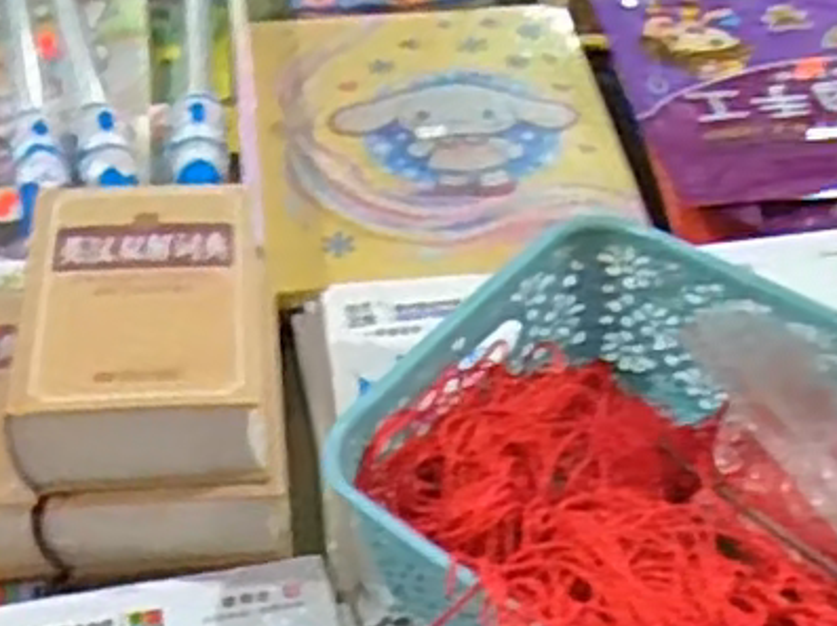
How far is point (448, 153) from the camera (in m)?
0.82
